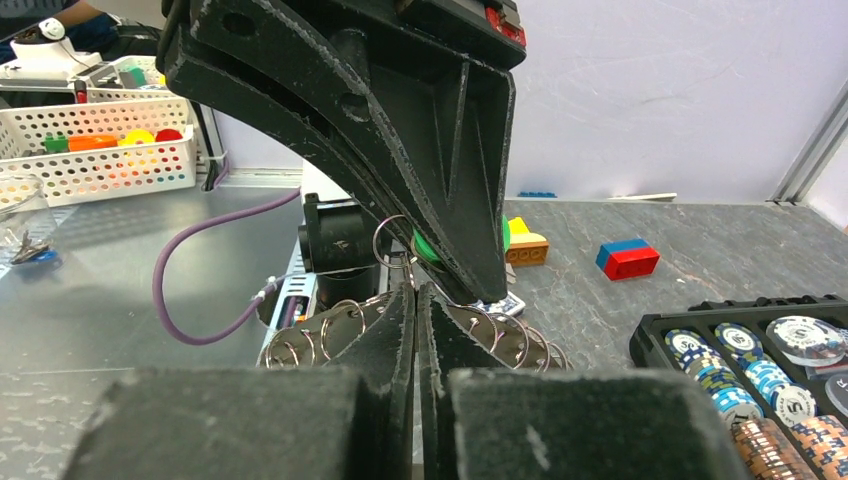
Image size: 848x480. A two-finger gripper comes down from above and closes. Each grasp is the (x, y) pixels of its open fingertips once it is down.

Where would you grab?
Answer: [[695, 392], [742, 370]]

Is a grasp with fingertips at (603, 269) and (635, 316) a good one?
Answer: No

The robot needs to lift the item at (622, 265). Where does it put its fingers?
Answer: [[596, 246], [627, 287]]

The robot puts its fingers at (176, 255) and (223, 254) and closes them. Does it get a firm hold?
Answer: Yes

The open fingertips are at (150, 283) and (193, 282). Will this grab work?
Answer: Yes

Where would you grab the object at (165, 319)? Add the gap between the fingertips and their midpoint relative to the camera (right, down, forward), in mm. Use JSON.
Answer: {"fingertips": [[179, 253], [217, 257]], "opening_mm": 36, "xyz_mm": [-202, 13, 390]}

